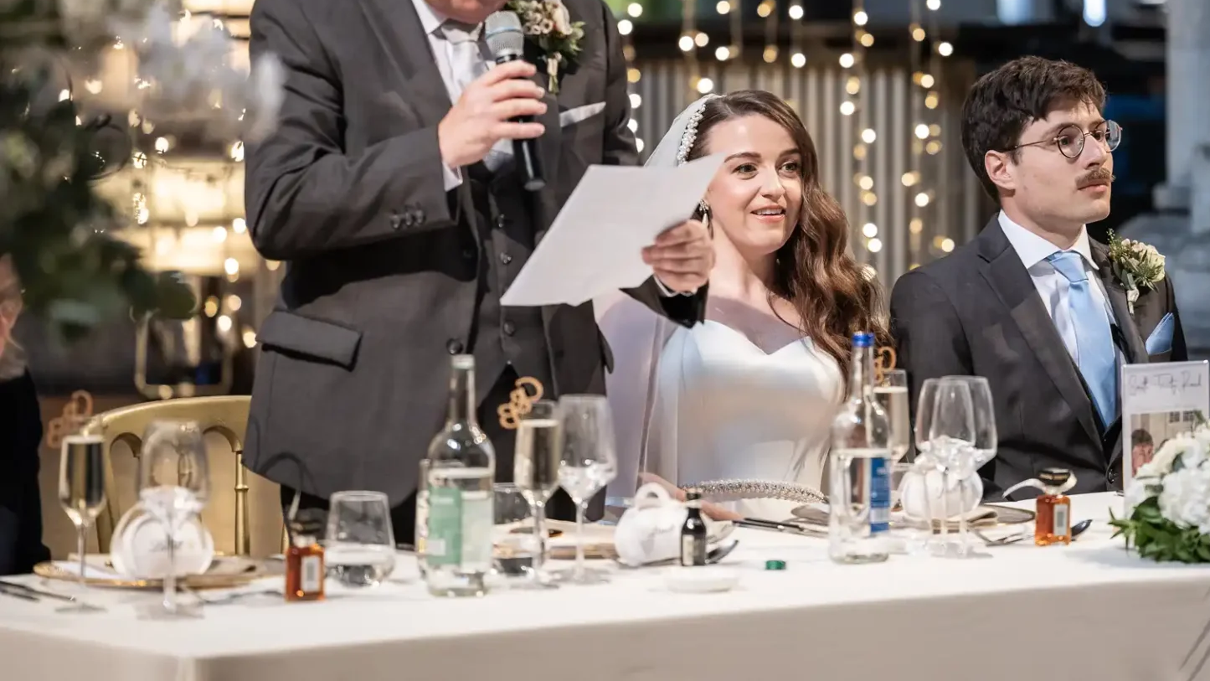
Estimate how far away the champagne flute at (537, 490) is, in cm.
473.1
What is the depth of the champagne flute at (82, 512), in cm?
459.8
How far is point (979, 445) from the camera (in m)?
5.181
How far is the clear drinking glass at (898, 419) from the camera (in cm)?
518.4
